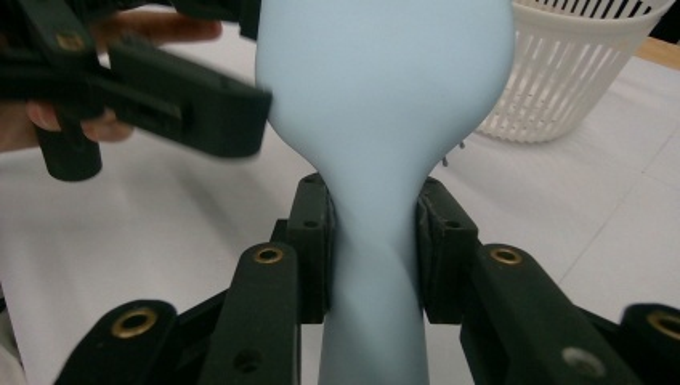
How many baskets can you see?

There is one basket in view.

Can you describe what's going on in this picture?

A dark gripper is holding a smooth, pale blue object by its narrow part. Another dark device is at the left with a person's hand around it, and a white slatted basket sits in the background.

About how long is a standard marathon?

A standard marathon is about 42.2 kilometres, or 26.2 miles, long.

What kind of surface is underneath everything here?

It's a flat, white surface that looks like a covered tabletop.

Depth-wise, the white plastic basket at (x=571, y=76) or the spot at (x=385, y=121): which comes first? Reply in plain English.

The spot at (x=385, y=121) sits closer.

